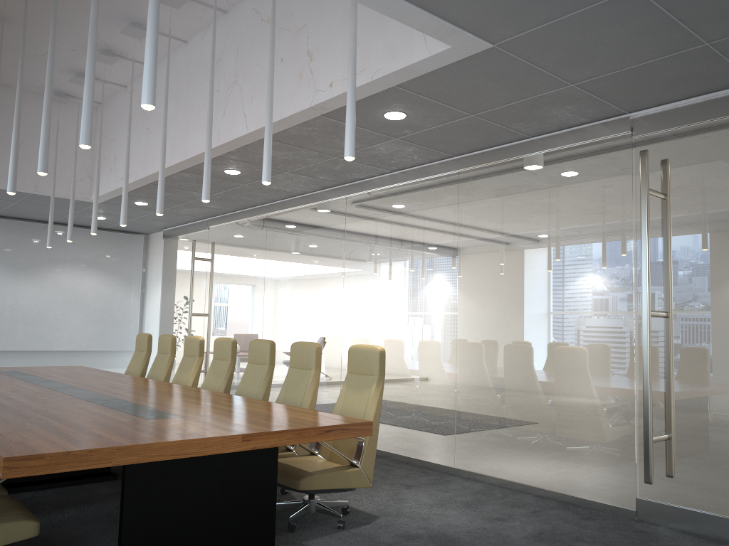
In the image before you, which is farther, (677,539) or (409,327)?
(409,327)

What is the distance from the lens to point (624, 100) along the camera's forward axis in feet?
17.3

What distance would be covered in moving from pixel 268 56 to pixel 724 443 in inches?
207

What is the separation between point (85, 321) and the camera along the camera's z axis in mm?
12790

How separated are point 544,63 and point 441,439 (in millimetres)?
4151

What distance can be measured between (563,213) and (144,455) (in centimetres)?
436

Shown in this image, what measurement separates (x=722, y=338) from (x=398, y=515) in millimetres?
2950

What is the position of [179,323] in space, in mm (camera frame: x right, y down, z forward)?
(-3581, 987, 12238)

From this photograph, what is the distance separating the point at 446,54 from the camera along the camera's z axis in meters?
4.47

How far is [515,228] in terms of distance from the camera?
6450 millimetres

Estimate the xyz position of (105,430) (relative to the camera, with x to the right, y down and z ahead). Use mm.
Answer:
(-1537, 937, 3750)

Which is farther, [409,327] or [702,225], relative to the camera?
[409,327]

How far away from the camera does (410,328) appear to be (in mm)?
7479

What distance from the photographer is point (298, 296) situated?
9.27 metres

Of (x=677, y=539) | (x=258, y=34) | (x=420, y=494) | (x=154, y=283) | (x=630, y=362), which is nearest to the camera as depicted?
(x=677, y=539)

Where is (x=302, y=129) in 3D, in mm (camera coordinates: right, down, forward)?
(-613, -1427, 6280)

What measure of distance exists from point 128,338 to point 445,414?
867 cm

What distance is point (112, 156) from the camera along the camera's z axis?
9473 mm

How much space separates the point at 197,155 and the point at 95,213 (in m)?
1.65

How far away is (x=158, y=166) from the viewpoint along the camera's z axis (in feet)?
26.6

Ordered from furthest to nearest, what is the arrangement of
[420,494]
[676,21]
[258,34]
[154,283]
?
[154,283]
[258,34]
[420,494]
[676,21]

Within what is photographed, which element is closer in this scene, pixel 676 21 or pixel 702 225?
pixel 676 21

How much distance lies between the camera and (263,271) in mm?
10082
